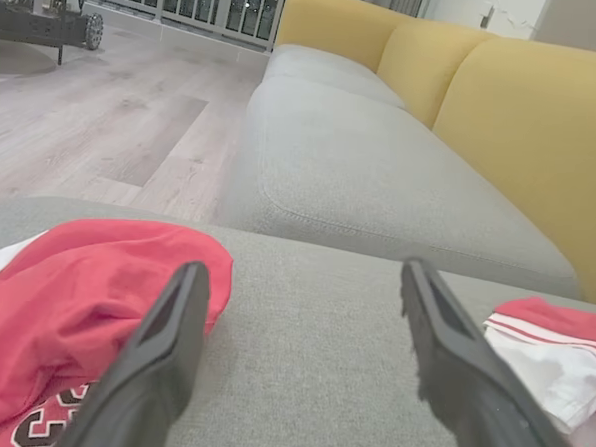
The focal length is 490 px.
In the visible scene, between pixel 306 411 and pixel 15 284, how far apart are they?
0.19 metres

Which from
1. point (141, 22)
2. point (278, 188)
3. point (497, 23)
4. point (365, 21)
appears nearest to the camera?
point (278, 188)

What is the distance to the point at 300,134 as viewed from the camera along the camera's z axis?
3.141 ft

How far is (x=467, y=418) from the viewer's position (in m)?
0.07

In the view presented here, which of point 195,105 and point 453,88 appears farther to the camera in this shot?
point 195,105

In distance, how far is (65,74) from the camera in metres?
2.21

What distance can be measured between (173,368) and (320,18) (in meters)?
3.00

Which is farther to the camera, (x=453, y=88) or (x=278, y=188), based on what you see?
(x=453, y=88)

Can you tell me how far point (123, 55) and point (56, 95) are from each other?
1.13 metres

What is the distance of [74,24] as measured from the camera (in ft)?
8.89

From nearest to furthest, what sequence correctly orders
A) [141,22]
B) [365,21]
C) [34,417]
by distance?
1. [34,417]
2. [365,21]
3. [141,22]

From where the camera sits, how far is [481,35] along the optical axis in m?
1.73

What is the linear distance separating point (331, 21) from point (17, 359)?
2894mm

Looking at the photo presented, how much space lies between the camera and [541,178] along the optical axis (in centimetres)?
102.0

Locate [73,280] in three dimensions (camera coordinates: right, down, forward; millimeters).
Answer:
(-117, 30, 255)

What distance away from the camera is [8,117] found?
1.59 metres

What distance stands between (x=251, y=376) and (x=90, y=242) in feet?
0.47

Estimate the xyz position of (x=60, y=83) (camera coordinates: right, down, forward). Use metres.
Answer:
(-1.009, -0.596, 2.081)

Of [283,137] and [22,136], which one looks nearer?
[283,137]

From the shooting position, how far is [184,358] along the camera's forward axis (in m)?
0.08

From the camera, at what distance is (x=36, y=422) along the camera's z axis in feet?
0.65

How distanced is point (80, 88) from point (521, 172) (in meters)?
1.79

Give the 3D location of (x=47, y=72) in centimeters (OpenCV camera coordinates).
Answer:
(-110.6, -66.8, 215.9)
